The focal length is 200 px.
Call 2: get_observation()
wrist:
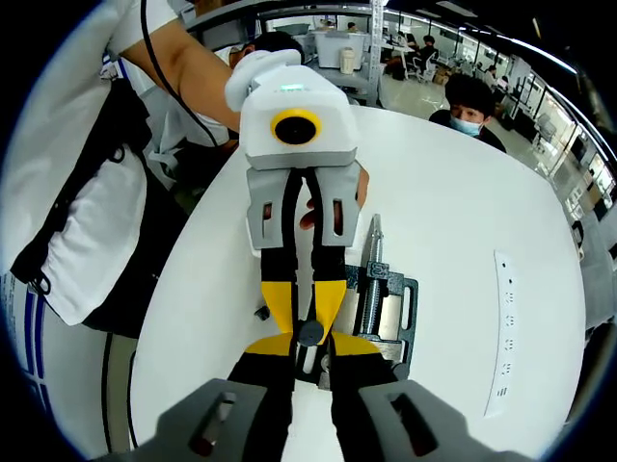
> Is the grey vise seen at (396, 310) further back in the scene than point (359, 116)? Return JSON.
{"answer": false}
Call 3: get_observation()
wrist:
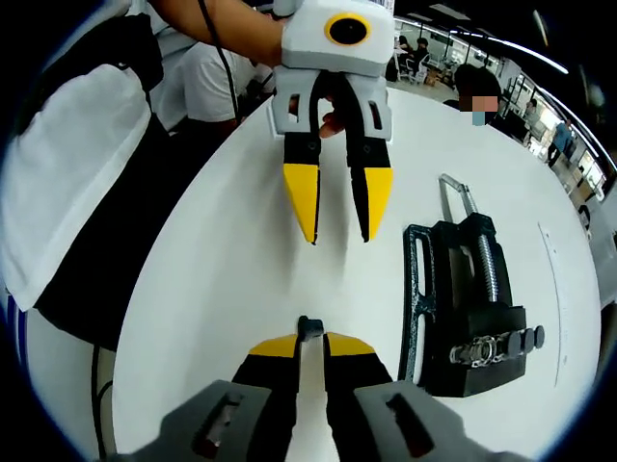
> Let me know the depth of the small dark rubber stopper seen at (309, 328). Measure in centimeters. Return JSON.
{"answer_cm": 12.9}
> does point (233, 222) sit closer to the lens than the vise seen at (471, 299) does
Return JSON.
{"answer": false}
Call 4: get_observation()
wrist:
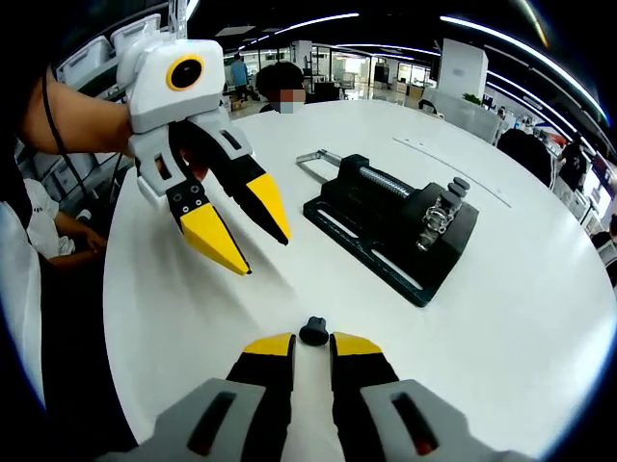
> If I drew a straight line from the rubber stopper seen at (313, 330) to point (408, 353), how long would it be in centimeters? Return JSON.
{"answer_cm": 6.9}
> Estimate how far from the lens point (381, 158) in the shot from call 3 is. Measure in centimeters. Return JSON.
{"answer_cm": 12.2}
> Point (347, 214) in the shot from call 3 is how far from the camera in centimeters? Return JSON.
{"answer_cm": 19.2}
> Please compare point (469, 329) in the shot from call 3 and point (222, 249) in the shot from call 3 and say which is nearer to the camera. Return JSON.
{"answer": "point (469, 329) in the shot from call 3"}
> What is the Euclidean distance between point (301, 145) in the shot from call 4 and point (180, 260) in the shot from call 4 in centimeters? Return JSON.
{"answer_cm": 27.9}
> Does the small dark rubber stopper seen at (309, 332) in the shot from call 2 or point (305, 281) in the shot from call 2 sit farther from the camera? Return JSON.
{"answer": "point (305, 281) in the shot from call 2"}
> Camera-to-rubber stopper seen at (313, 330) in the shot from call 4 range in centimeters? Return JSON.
{"answer_cm": 11.7}
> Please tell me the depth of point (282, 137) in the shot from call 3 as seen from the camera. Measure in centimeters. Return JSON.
{"answer_cm": 11.9}
